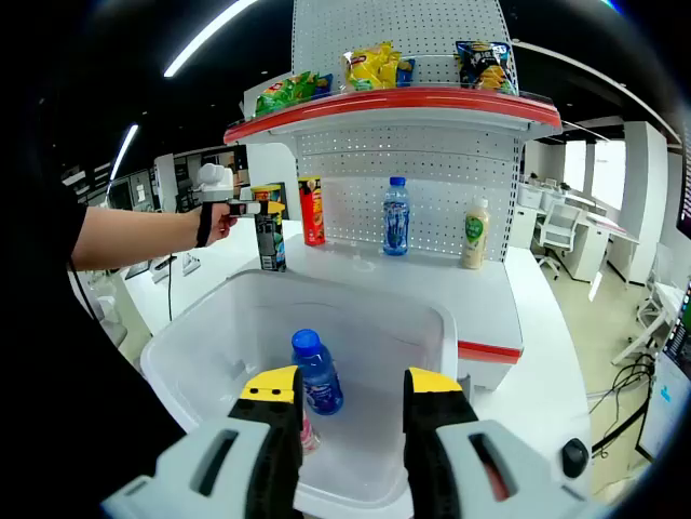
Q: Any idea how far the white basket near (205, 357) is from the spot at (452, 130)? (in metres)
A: That's roughly 0.762 metres.
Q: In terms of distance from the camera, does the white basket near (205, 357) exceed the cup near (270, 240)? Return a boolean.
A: False
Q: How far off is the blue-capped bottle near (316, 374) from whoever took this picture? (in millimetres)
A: That's 301 millimetres.
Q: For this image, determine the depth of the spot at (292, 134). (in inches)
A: It's roughly 25.6 inches from the lens.
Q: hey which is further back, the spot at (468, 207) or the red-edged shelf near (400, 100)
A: The spot at (468, 207) is deeper.
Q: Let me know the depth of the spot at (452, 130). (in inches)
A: The depth is 19.1 inches.
